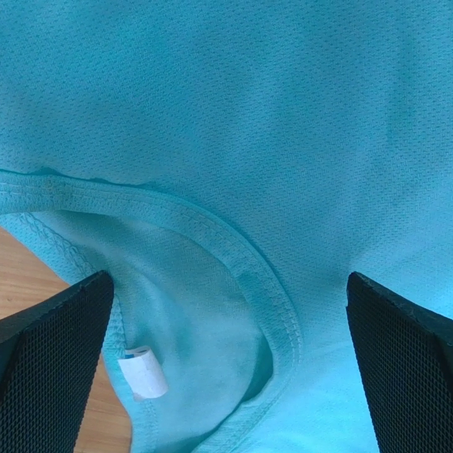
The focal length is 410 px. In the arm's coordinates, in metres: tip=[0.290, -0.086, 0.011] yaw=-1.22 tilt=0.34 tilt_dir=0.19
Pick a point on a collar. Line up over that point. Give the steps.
Collar: at (238, 255)
Going straight down, the gripper lands at: (228, 277)
Error right in the picture ≈ 0.004 m
Error up in the picture ≈ 0.010 m
Picture right, in the arm's axes = (cos(yaw), sin(yaw)) = (cos(-1.22), sin(-1.22)) = (0.344, -0.939)
Picture up, in the arm's axes = (-sin(yaw), cos(yaw)) = (0.939, 0.344)
Move = error right · picture right + error up · picture up = 0.004 · (0.344, -0.939) + 0.010 · (0.939, 0.344) = (0.011, 0.000) m
Goal = tip + move = (0.290, -0.086) + (0.011, 0.000) = (0.301, -0.086) m
Distance to move = √(0.011² + 0.000²) = 0.011 m
Already lined up (within 0.02 m)? 0.011 < 0.02, so yes
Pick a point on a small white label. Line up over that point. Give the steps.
Small white label: at (143, 371)
Going straight down, the gripper lands at: (228, 277)
Error right in the picture ≈ -0.035 m
Error up in the picture ≈ -0.045 m
Picture right, in the arm's axes = (cos(yaw), sin(yaw)) = (cos(-1.22), sin(-1.22)) = (0.344, -0.939)
Picture up, in the arm's axes = (-sin(yaw), cos(yaw)) = (0.939, 0.344)
Move = error right · picture right + error up · picture up = -0.035 · (0.344, -0.939) + (-0.045) · (0.939, 0.344) = (-0.054, 0.017) m
Goal = tip + move = (0.290, -0.086) + (-0.054, 0.017) = (0.236, -0.069) m
Distance to move = √((-0.054)² + 0.017²) = 0.057 m
Already lined up (within 0.02 m)? 0.057 ≥ 0.02, so no
